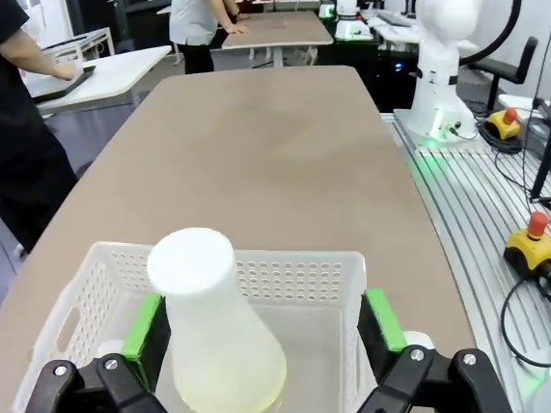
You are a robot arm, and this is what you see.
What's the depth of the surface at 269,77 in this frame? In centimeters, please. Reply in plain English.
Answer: Close to 93.4 centimeters.
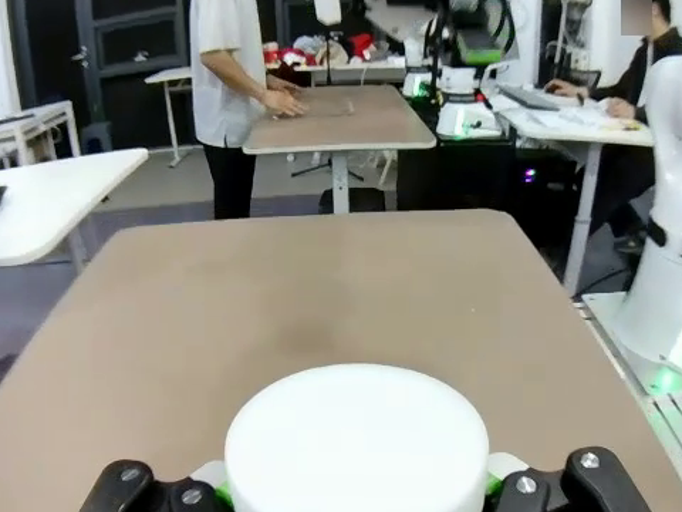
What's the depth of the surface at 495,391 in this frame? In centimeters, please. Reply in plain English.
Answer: Close to 40.3 centimeters.
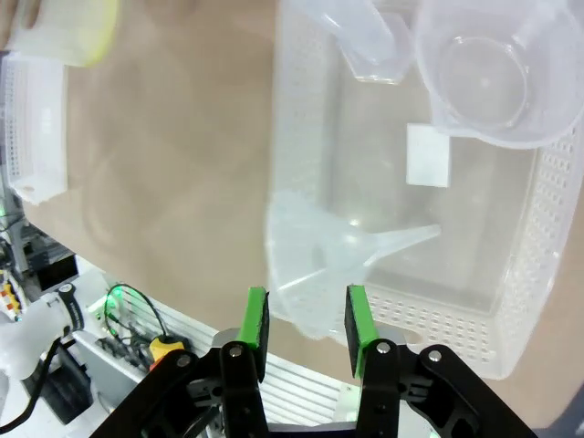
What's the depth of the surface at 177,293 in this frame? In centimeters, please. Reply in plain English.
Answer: Close to 45.4 centimeters.
